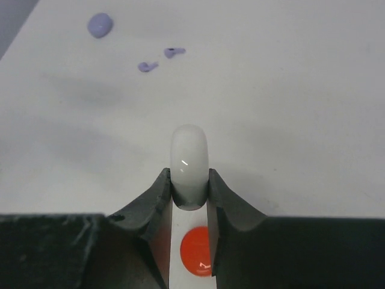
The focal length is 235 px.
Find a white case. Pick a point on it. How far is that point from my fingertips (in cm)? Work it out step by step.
Where the fingertips would meet: at (191, 174), depth ≈ 14.9 cm
White case: at (189, 153), depth ≈ 12.4 cm
Ahead = object depth − fingertip depth = 12.4 − 14.9 = -2.5 cm
Right of the fingertips ≈ 0.0 cm
Down from the fingertips ≈ -1.4 cm
Distance = √(ahead² + right² + down²) = √((-2.5)² + 0.0² + (-1.4)²) = 2.9 cm
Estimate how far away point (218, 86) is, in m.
0.322
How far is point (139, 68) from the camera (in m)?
0.380
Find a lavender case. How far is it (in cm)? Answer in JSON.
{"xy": [99, 25], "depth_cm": 44.0}
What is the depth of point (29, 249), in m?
0.031
